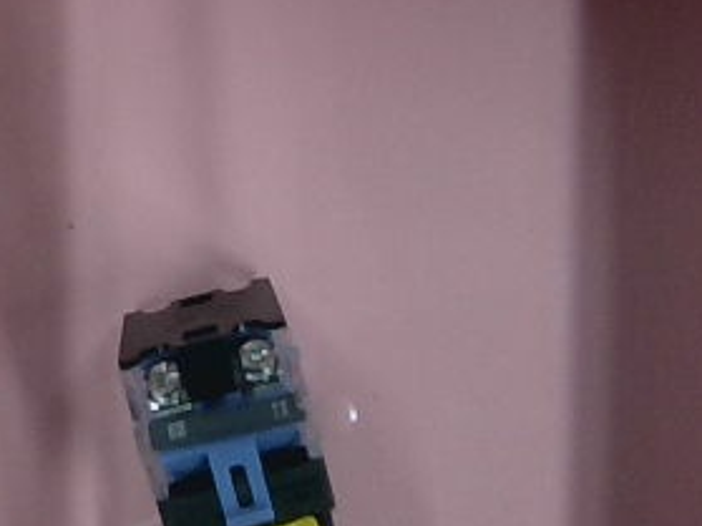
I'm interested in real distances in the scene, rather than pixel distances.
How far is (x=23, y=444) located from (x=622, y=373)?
118mm

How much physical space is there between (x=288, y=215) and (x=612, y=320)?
0.067 m

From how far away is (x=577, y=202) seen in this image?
0.234m

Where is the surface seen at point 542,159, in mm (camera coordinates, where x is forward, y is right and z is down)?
(231, 36, -20)

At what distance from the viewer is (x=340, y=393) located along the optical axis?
0.767 ft

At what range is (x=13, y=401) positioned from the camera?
8.76 inches

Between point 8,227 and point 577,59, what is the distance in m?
0.113

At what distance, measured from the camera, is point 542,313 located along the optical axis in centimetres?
23.7

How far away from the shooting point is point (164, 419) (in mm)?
193

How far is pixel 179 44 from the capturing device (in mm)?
216

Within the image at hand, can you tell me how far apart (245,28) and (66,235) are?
5.2cm

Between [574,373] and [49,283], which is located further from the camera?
[574,373]

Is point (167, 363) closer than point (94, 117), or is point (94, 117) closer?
point (167, 363)

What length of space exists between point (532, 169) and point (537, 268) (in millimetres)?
19

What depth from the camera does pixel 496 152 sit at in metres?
0.230

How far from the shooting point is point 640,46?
23.0 centimetres

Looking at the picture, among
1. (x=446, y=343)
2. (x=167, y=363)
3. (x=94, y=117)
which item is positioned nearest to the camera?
(x=167, y=363)

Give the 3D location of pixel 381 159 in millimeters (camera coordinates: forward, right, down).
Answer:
(226, 6, -20)

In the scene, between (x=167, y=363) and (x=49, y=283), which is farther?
(x=49, y=283)

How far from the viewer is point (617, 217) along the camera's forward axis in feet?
0.774

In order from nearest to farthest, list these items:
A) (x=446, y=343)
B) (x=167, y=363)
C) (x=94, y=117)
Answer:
(x=167, y=363)
(x=94, y=117)
(x=446, y=343)

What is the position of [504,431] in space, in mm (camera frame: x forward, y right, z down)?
(241, 29, 33)

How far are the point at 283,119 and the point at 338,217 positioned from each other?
2.2 cm
